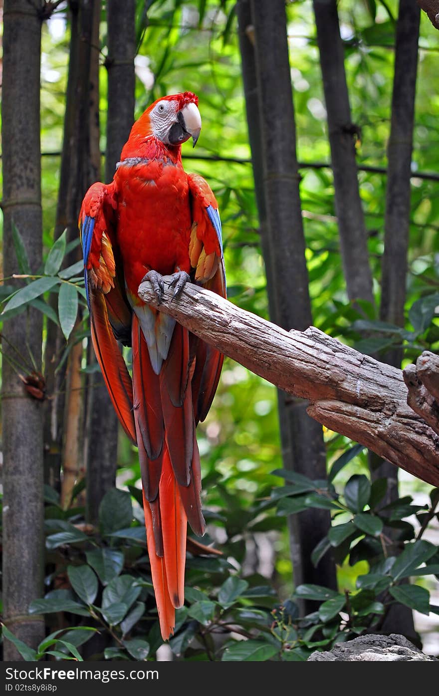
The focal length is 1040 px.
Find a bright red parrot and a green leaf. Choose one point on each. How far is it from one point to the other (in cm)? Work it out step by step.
Bright red parrot: pixel (163, 350), depth ≈ 174.8 cm
Green leaf: pixel (58, 604), depth ≈ 179.6 cm
Difference across the image ≈ 47.4 cm
Depth difference = 179.6 − 174.8 = 4.8 cm
Total distance = √(difference across the image² + depth difference²) = √(47.4² + 4.8²) = 47.6 cm
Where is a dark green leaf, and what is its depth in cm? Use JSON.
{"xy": [67, 308], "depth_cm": 173.3}
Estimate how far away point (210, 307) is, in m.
1.537
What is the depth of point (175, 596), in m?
1.623
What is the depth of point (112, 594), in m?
1.824
